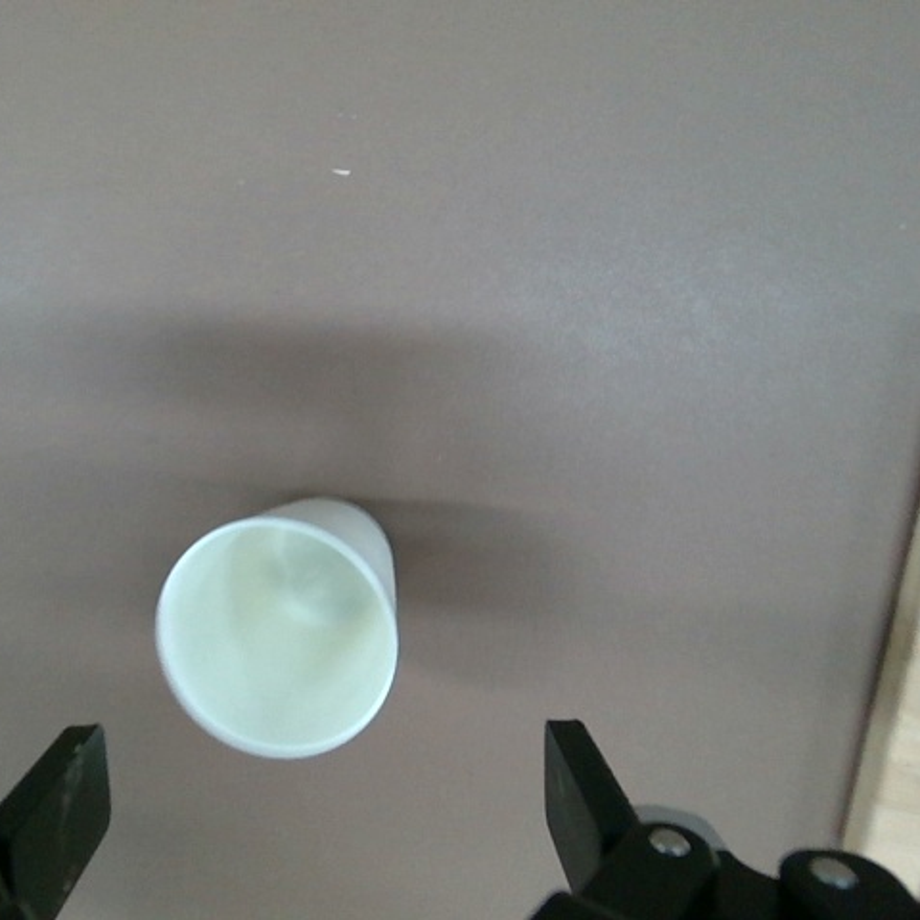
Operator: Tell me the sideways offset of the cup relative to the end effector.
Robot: left 1.7 cm
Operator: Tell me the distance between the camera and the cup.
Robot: around 30.3 cm
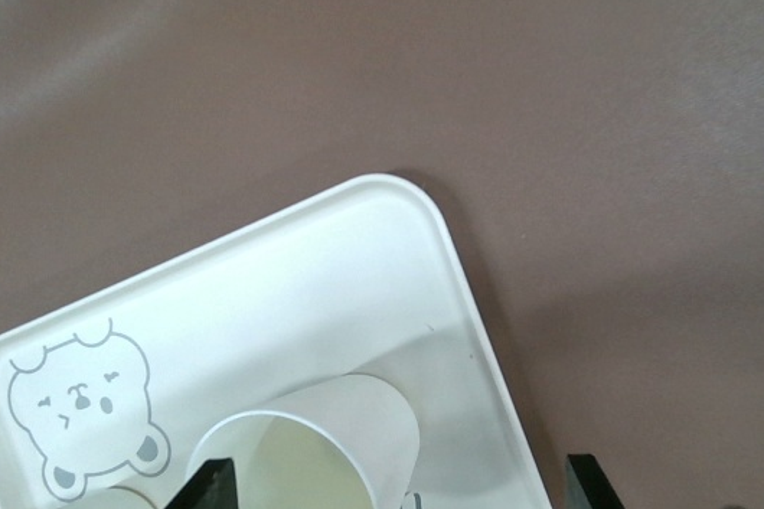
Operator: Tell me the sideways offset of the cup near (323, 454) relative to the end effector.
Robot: left 4.2 cm
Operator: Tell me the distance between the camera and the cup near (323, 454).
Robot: around 26.0 cm
